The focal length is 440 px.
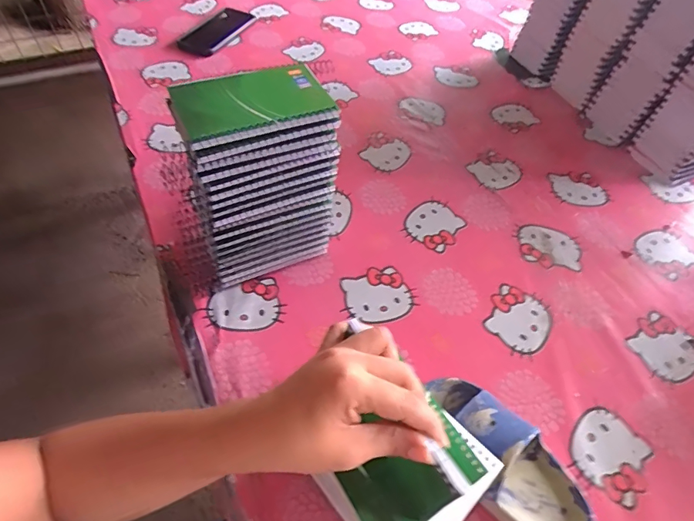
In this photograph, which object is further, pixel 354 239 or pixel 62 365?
pixel 62 365

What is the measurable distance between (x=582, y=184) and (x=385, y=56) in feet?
1.440

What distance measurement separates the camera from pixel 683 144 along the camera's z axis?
2.131ft

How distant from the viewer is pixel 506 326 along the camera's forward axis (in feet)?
1.677

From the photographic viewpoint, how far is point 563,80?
798mm

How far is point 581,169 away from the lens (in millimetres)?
691

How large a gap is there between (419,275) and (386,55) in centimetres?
52.0

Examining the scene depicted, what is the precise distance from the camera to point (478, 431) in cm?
38.4

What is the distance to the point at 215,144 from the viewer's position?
0.362m

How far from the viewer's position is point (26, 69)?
54.47 inches

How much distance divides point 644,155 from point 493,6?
537 mm

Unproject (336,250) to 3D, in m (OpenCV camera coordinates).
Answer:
(-0.013, -0.012, 0.558)

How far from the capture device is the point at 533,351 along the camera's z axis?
0.496 meters

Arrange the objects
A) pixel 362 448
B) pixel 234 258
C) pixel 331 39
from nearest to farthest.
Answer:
pixel 362 448, pixel 234 258, pixel 331 39

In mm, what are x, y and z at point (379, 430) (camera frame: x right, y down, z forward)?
(20, 105, 273)

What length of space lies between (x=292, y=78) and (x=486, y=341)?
344 millimetres

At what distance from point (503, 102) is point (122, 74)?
679mm

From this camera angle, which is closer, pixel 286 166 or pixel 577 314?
pixel 286 166

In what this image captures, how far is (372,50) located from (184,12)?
404mm

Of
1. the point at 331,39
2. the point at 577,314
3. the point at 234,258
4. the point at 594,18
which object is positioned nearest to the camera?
the point at 234,258

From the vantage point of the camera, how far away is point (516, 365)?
1.579 feet

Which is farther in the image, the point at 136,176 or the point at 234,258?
the point at 136,176

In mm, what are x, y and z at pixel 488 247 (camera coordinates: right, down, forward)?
(185, -17, 580)
